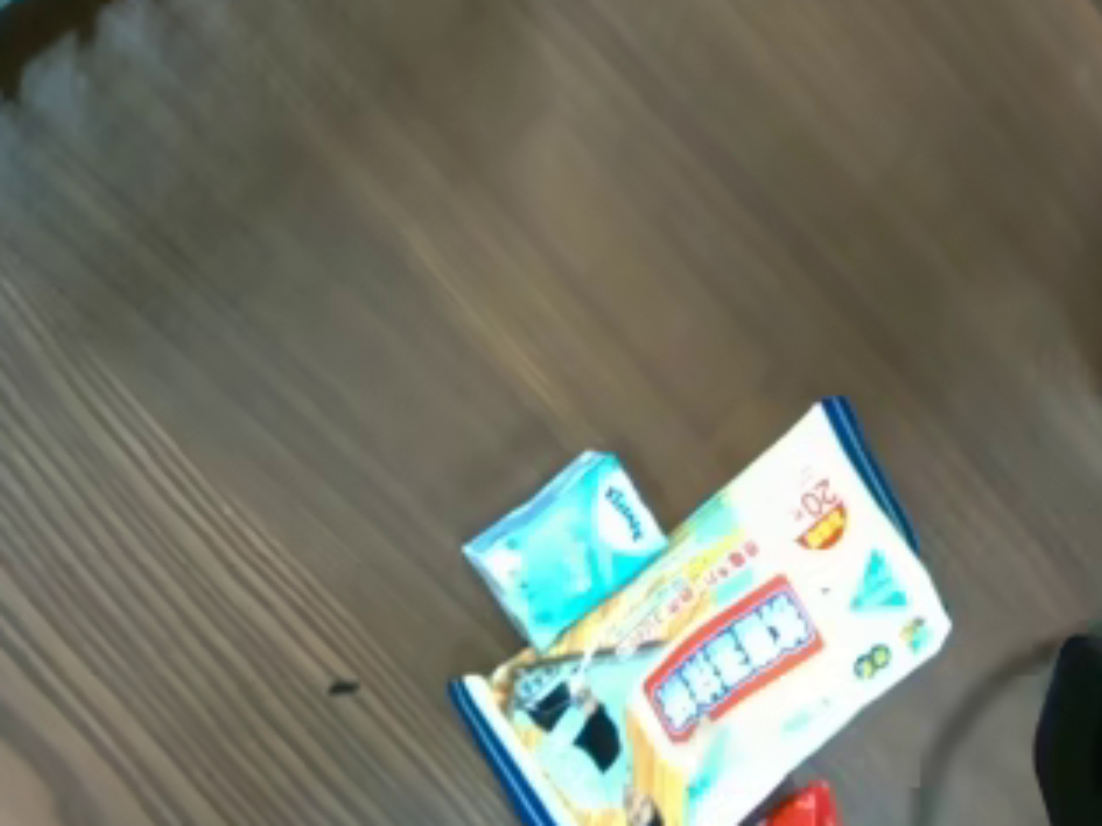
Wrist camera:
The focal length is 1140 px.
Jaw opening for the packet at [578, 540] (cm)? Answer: approx. 7.3 cm
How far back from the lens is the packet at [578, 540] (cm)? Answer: approx. 47.6 cm
